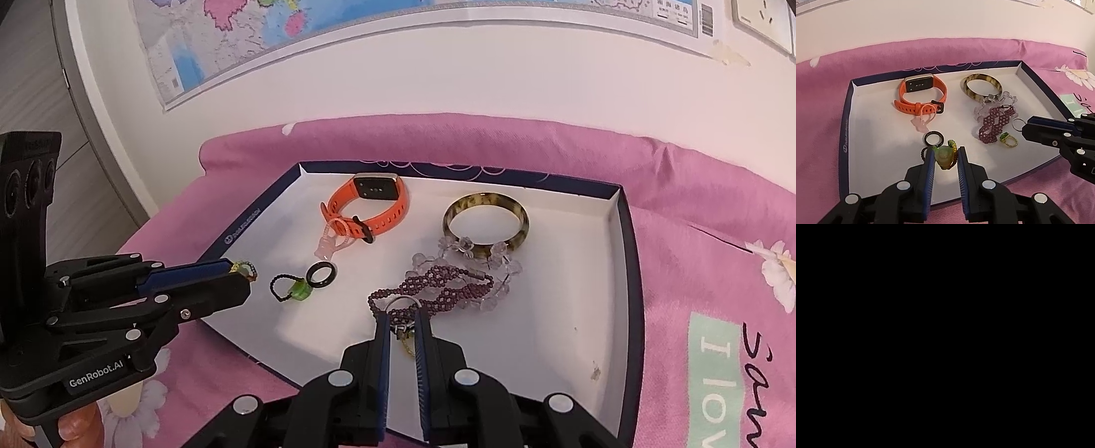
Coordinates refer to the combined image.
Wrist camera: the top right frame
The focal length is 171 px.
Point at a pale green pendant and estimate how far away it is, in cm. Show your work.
Location: (944, 158)
Endpoints: (942, 145), (947, 168)
Span in the image = sqrt((947 - 942)**2 + (168 - 145)**2) = 24 px
Real span ~ 1.8 cm
Distance from the camera = focal length * real span / span in the image = 171 * 1.8 / 24 = 12.8 cm
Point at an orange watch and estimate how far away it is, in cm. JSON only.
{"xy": [922, 96], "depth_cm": 24.3}
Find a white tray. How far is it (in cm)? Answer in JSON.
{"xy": [877, 152], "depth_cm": 17.5}
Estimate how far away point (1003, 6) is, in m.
0.290
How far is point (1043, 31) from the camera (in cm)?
35.5
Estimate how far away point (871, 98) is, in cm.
23.0
